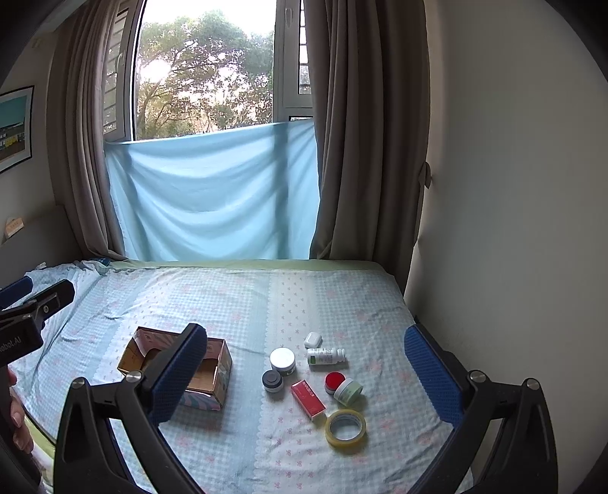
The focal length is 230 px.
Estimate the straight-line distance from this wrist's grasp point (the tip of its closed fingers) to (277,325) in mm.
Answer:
655

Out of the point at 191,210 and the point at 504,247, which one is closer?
the point at 504,247

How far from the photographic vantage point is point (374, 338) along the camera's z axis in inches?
27.34

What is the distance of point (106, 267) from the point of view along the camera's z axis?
0.952m

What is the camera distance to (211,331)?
2.354 feet

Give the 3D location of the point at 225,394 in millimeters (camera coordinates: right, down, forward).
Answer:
(-213, 362, 529)

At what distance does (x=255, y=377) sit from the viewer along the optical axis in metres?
0.587

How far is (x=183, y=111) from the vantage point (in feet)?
3.013

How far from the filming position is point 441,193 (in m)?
0.788

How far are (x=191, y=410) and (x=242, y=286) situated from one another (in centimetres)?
53.3

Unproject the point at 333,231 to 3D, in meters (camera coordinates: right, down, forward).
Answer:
(0.128, -0.127, 1.025)

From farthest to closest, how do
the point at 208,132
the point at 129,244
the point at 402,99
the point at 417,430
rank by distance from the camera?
the point at 129,244
the point at 208,132
the point at 402,99
the point at 417,430

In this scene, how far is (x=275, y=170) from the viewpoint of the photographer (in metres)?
1.077

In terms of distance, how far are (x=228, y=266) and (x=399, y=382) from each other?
838 millimetres

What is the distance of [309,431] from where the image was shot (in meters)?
0.451

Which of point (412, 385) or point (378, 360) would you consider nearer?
point (412, 385)

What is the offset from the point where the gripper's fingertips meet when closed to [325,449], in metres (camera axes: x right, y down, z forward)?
(0.048, 0.400, 0.275)

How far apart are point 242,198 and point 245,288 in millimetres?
495

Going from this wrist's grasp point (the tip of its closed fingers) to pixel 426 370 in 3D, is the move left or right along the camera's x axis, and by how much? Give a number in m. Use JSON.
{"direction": "right", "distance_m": 0.056}

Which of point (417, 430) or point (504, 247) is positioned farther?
point (504, 247)

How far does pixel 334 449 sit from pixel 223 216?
1149 mm

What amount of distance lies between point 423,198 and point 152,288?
1.280 meters

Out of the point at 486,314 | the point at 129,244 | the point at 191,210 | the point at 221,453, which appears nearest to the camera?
the point at 221,453

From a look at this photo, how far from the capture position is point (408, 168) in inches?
34.06

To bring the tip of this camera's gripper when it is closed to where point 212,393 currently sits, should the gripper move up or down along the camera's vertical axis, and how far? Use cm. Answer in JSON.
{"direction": "down", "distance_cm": 27.2}

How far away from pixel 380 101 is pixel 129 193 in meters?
1.420

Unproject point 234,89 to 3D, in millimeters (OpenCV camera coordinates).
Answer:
(-348, -848, 889)
